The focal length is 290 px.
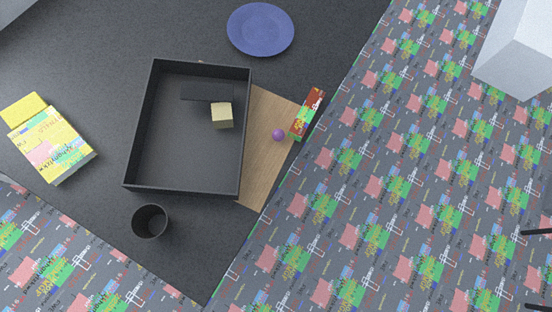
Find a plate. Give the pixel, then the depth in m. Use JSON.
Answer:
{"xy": [260, 29], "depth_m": 1.042}

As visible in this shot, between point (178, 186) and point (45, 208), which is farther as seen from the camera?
point (45, 208)

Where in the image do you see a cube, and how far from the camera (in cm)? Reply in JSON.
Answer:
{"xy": [222, 115], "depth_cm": 85.7}

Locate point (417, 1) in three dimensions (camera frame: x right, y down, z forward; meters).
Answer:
(1.052, -1.148, 2.184)

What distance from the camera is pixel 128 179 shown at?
786 millimetres

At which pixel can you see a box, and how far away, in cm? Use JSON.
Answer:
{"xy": [306, 114], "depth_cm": 90.8}

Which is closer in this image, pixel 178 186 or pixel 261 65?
pixel 178 186

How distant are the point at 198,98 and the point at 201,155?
6.58 inches

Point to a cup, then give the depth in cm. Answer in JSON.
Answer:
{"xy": [150, 221], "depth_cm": 80.0}

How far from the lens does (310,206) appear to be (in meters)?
1.617

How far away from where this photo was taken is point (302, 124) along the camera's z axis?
89.5 cm

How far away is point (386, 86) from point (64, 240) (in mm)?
2025

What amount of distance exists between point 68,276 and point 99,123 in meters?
0.975

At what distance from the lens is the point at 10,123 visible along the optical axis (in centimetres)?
82.7

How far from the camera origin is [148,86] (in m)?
0.860

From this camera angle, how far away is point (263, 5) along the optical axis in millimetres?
1066

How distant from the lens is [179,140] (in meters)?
0.882

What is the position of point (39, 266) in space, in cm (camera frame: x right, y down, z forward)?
(-113.8, 53.4, 141.4)

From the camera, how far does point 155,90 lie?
0.923 meters

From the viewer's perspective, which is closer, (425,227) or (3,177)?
(3,177)

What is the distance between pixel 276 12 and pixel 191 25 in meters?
0.307
